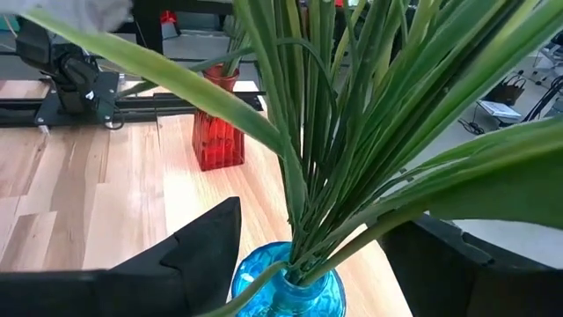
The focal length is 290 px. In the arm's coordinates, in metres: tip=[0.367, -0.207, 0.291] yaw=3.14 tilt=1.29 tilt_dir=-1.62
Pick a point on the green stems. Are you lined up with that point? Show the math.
Green stems: at (334, 150)
Where the gripper would land, going straight down: (314, 207)
Offset right in the image ≈ 0.000 m
Offset up in the image ≈ -0.001 m
Image right, in the arm's axes = (cos(yaw), sin(yaw)) = (cos(3.14), sin(3.14)) = (-1.000, 0.002)
Image up, in the arm's axes = (-sin(yaw), cos(yaw)) = (-0.002, -1.000)
Move = offset right * image right + offset up * image up = 0.000 * (-1.000, 0.002) + (-0.001) * (-0.002, -1.000) = (0.000, 0.001) m
New position = tip + move = (0.367, -0.207) + (0.000, 0.001) = (0.367, -0.206) m
Distance to move = sqrt(0.000^2 + 0.001^2) = 0.001 m
Lined up (within 0.02 m)? 0.001 < 0.02, so yes
